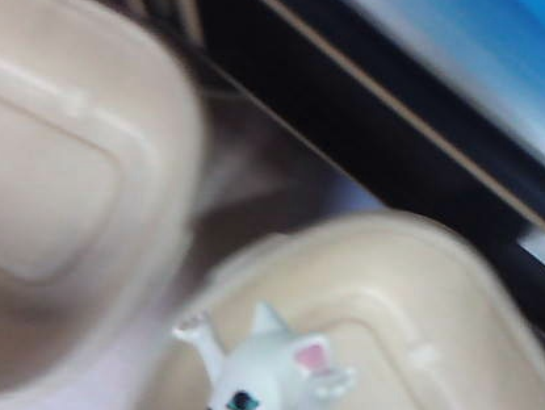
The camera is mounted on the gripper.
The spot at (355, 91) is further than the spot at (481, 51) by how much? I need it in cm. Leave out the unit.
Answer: 6.9
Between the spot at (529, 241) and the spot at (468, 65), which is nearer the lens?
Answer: spot at (468, 65)
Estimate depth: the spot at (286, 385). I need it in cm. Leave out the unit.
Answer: 9.4
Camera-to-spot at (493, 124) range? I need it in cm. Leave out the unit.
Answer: 10.7
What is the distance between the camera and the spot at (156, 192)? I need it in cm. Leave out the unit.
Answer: 20.6
